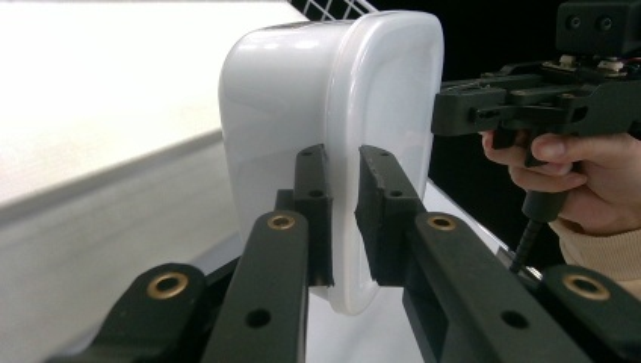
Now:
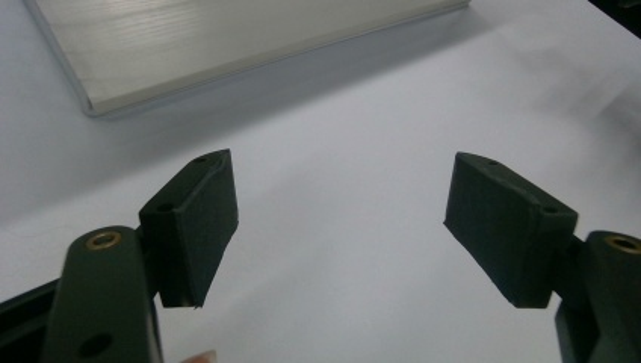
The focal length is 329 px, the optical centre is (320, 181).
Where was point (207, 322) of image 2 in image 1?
out of view
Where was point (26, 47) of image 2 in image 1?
out of view
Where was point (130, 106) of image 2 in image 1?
out of view
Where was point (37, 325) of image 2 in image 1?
on the gripper
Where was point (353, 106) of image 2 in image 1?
hidden
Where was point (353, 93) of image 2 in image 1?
hidden
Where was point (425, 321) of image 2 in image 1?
out of view
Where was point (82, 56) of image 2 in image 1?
out of view
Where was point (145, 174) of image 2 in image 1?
out of view
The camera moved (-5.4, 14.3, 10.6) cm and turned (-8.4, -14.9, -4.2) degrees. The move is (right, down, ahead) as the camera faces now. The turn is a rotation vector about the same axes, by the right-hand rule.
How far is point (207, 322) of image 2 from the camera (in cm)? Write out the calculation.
Match in image 1: out of view, so can't triangulate
Depth by eye ≈ 15.8 cm
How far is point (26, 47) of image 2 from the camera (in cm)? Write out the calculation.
Match in image 1: out of view, so can't triangulate
Depth by eye ≈ 20.6 cm
